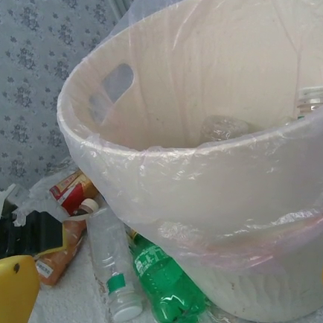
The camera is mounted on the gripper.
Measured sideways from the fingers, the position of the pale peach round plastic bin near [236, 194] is 3 centimetres to the right.
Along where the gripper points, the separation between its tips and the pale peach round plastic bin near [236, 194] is 5 centimetres.
